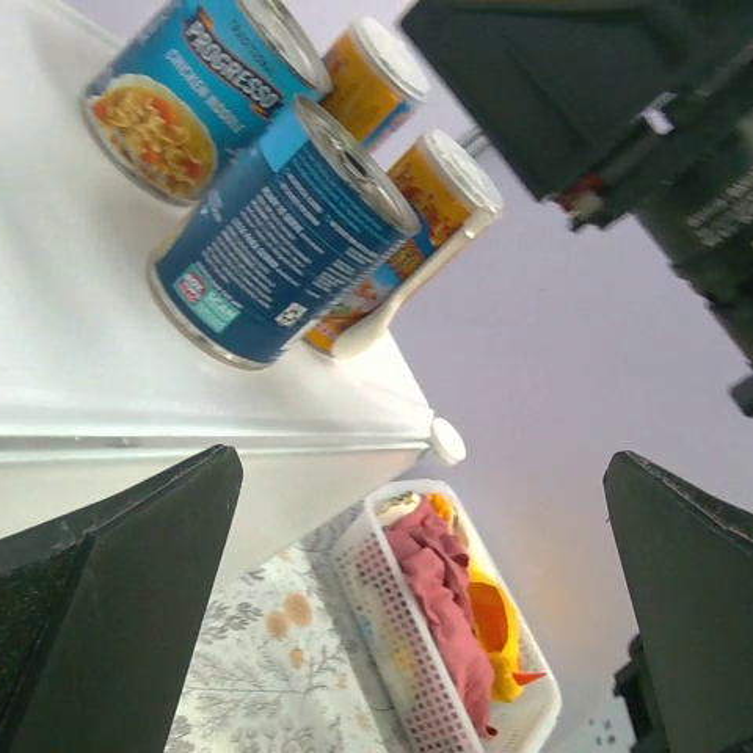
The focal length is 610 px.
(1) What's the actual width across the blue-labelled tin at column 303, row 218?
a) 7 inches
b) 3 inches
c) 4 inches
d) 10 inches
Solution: b) 3 inches
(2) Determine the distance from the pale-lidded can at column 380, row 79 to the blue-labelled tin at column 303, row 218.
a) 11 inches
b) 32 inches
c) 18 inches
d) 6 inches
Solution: d) 6 inches
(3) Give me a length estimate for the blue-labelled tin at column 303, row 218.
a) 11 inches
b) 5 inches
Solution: b) 5 inches
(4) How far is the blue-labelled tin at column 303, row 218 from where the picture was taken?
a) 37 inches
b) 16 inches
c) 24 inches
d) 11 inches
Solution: d) 11 inches
